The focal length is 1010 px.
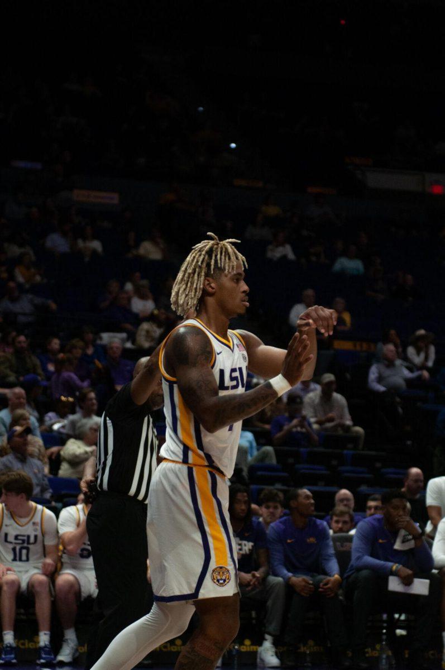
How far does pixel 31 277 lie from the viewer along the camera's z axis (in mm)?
14984

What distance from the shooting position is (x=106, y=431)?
571 cm

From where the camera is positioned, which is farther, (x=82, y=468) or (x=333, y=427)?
(x=333, y=427)

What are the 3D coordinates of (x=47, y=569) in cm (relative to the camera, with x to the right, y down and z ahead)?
(-140, 187, 806)

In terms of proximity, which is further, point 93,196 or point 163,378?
point 93,196

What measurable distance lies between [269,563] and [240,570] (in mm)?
260

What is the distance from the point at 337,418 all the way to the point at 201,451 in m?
8.77

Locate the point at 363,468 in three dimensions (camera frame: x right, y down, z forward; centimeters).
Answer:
(169, 160, 1205)

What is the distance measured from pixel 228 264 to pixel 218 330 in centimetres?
31

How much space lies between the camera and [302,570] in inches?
348

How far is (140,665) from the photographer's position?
26.7 feet

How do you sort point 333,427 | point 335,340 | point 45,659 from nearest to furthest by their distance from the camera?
point 45,659, point 333,427, point 335,340

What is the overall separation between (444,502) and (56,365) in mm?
5102

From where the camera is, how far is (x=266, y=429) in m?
12.5

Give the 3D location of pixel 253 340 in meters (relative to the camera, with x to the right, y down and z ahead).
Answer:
(0.15, 0.03, 5.01)

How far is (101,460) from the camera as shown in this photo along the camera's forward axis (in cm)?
570

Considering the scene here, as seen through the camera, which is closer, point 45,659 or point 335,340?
point 45,659

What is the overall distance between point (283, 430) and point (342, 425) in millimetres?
1210

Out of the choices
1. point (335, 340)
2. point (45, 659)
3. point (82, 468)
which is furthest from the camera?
point (335, 340)

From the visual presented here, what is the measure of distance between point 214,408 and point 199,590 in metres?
0.78

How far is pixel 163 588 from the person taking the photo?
14.4 feet

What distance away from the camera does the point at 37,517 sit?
8203 millimetres

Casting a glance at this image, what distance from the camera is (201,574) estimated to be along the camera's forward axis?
14.2 ft
